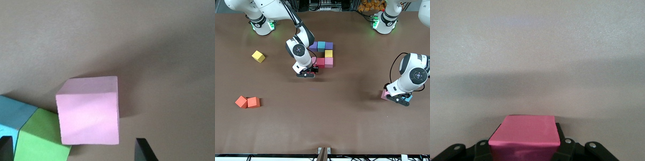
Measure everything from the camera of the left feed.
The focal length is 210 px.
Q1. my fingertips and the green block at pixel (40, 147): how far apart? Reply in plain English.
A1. 8.6 centimetres from the fingertips.

